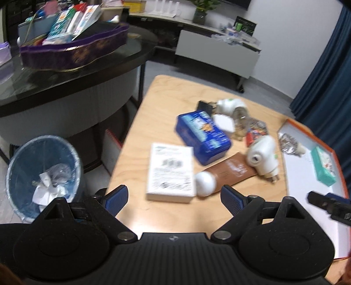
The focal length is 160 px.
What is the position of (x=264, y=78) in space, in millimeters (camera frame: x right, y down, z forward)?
(971, -783, 1475)

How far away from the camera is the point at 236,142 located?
12.06 inches

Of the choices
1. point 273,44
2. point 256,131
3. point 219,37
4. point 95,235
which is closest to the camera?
point 95,235

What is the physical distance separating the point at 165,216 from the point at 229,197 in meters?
0.10

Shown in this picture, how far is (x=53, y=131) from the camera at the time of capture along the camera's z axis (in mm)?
338

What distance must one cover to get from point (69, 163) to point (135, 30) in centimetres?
55.6

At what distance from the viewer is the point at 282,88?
4.861ft

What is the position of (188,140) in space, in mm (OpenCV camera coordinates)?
(21, -16, 263)

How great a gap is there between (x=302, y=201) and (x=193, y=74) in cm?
129.7

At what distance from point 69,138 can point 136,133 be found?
1.110 ft

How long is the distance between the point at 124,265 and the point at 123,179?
17.8cm

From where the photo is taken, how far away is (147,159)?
24.0cm

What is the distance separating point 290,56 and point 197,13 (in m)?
1.04

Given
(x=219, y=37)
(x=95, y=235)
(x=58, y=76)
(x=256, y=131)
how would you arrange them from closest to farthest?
1. (x=95, y=235)
2. (x=58, y=76)
3. (x=256, y=131)
4. (x=219, y=37)

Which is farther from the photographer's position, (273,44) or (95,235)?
(273,44)

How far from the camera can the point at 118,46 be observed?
13.37 inches

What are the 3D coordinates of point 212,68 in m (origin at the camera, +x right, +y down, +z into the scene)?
(0.368, -0.818, 1.471)

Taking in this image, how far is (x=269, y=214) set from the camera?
0.09 metres

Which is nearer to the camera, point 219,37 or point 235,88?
point 219,37

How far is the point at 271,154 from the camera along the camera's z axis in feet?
0.78

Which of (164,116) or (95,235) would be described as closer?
(95,235)

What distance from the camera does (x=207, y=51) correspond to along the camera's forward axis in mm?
1023

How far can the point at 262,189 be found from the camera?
249mm
